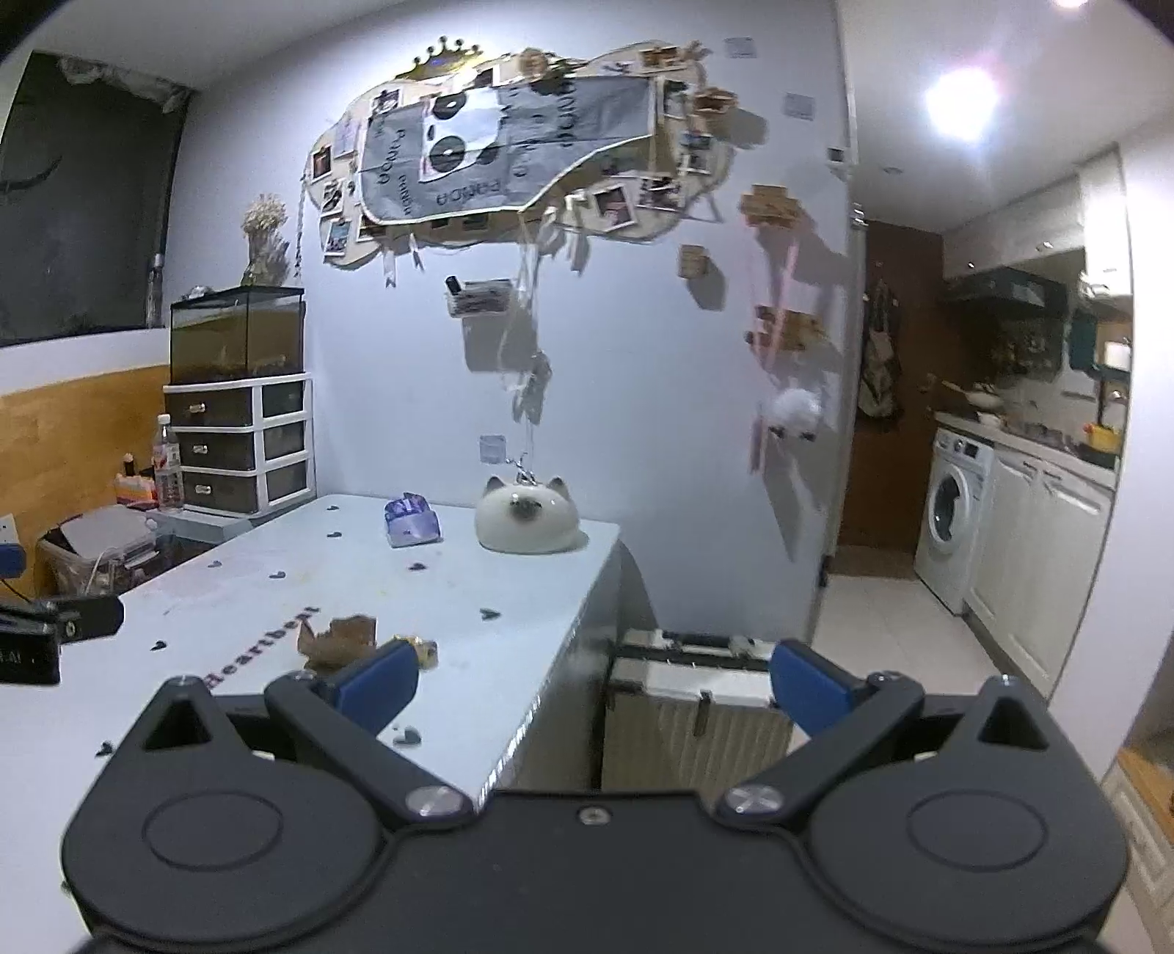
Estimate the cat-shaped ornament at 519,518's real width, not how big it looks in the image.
0.116 m
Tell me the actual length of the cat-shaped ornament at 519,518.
0.175 m
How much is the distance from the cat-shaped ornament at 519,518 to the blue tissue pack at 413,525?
0.194 m
